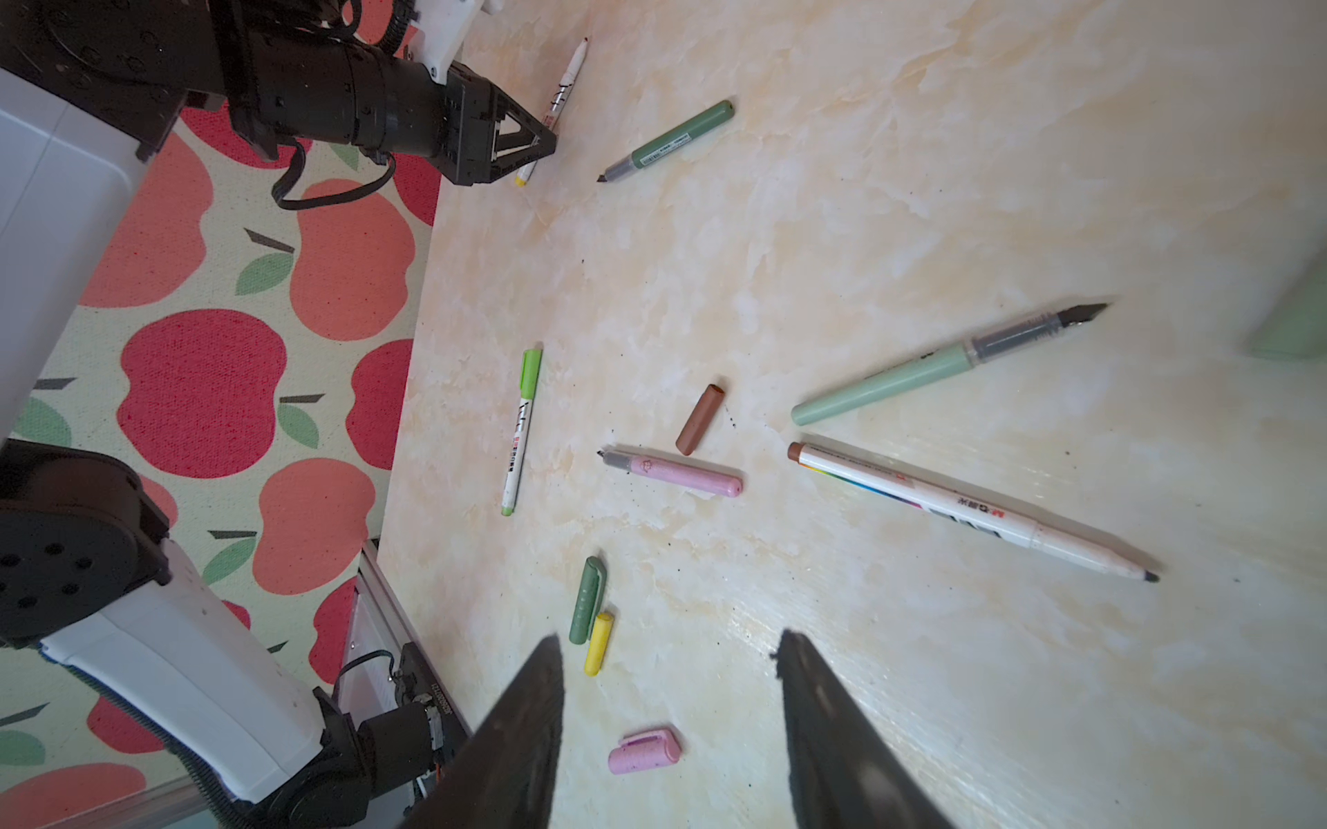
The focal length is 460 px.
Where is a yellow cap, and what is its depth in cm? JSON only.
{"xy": [601, 631], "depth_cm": 31.5}
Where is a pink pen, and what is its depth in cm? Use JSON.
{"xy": [665, 470], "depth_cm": 28.7}
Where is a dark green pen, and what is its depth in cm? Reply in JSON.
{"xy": [688, 130], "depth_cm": 29.4}
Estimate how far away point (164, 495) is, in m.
0.522
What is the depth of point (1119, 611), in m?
0.156
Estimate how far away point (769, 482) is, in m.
0.247
